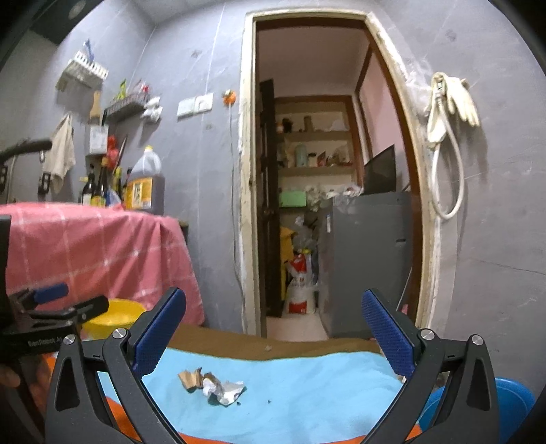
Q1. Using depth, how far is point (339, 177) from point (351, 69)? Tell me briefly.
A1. ~1.186 metres

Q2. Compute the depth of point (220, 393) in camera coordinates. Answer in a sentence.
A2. It's 0.186 metres away.

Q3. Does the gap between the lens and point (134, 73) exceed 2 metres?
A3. No.

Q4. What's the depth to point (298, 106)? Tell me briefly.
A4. 1.995 metres from the camera.

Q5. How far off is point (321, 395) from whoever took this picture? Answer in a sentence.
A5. The camera is 0.174 metres from point (321, 395).

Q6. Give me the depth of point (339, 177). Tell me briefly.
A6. Estimated at 1.989 metres.

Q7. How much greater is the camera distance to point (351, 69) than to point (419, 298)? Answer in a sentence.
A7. It's 0.880 metres farther away.

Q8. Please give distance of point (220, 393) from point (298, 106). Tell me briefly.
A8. Estimated: 2.384 metres.

